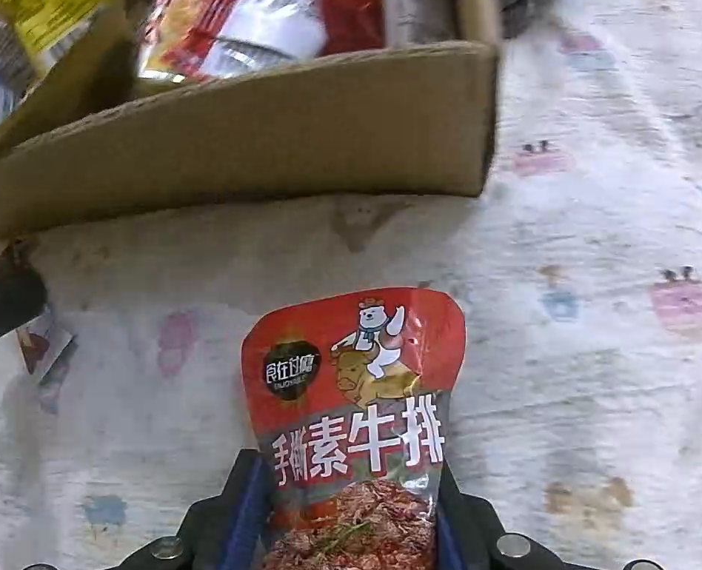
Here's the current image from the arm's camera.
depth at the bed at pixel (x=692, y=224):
10.8 centimetres
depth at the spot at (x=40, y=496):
12.4 centimetres
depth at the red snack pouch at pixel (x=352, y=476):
9.0 centimetres
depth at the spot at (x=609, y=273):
10.8 centimetres
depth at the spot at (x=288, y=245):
13.7 centimetres
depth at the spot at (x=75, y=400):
13.6 centimetres
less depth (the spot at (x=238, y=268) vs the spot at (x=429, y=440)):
the spot at (x=429, y=440)
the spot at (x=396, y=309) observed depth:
10.6 centimetres
